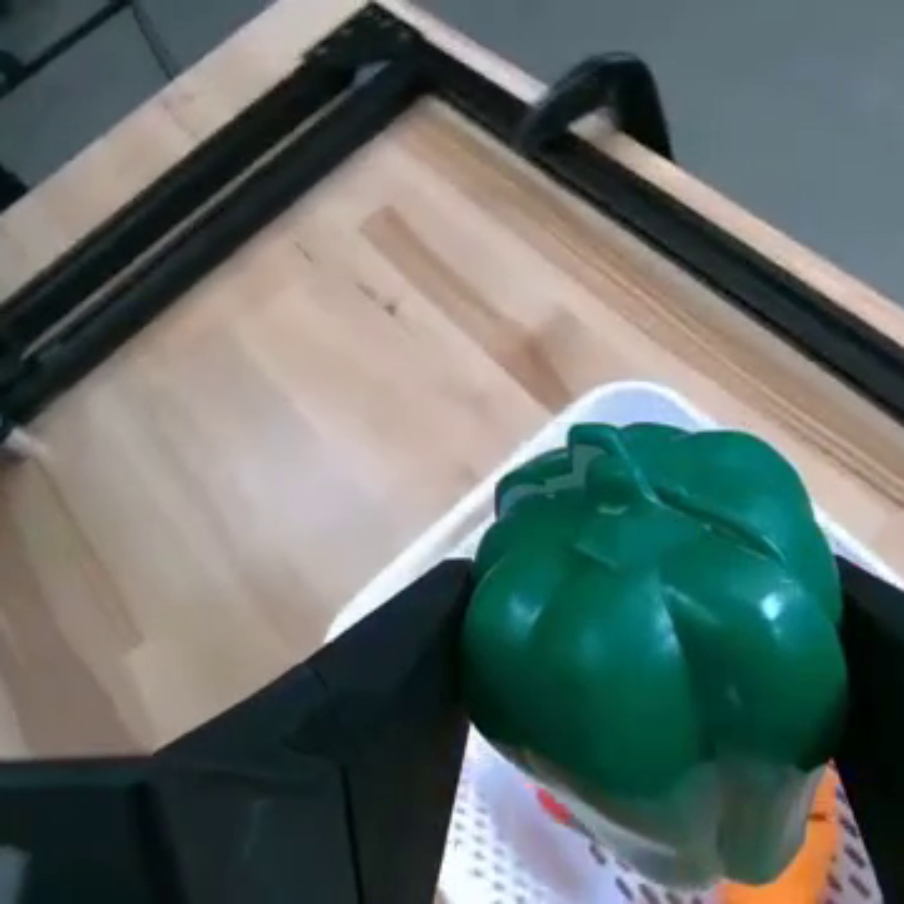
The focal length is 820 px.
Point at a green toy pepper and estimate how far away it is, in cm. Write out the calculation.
Location: (659, 616)
Endpoints: (463, 655), (844, 655)
Size in pixels = 844 − 463 = 381 px
Physical size ≈ 4.0 cm
Depth = focal length × physical size ÷ size in pixels = 820 × 4.0 ÷ 381 = 8.6 cm
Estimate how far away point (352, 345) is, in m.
0.423
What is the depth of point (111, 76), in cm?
213.1
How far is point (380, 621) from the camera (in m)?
0.085
